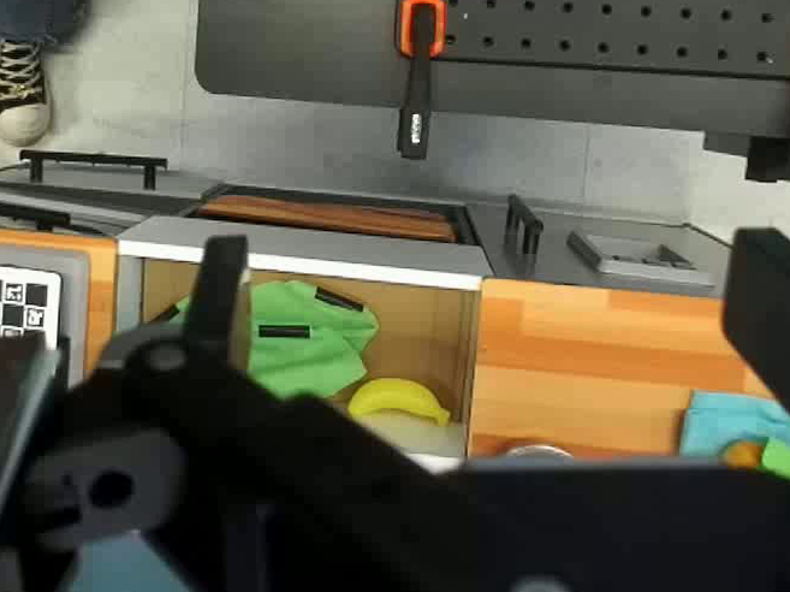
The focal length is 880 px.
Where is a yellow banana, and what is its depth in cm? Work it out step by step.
Location: (387, 394)
Edge pixels: (354, 395), (438, 403)
Apparent size = sqrt((438 - 354)**2 + (403 - 395)**2) = 84 px
Physical size ~ 8.3 cm
Depth = focal length * physical size / apparent size = 880 * 8.3 / 84 = 87.0 cm
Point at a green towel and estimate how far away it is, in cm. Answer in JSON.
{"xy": [302, 367], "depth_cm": 84.2}
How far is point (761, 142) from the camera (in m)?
0.63
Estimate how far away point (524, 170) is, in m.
1.31
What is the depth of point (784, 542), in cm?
8.2
